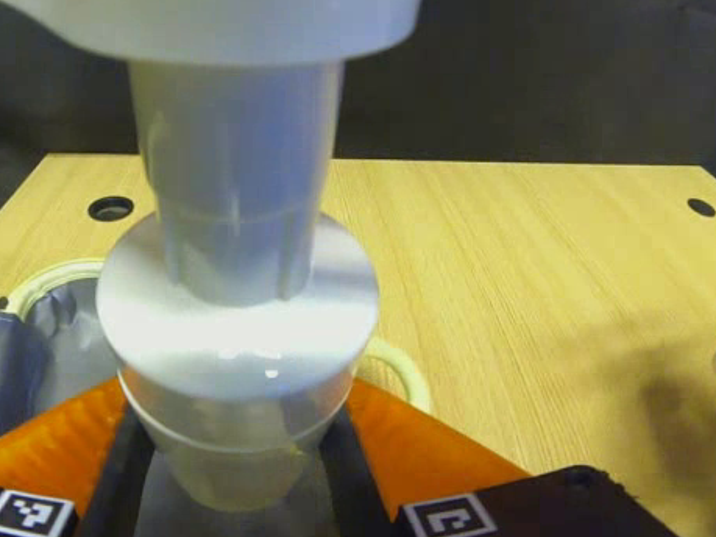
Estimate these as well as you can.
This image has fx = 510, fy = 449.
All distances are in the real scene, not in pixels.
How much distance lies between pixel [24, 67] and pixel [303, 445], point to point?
0.618 m
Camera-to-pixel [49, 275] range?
0.346 m
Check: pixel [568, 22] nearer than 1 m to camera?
yes
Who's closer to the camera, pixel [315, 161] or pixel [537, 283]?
pixel [315, 161]
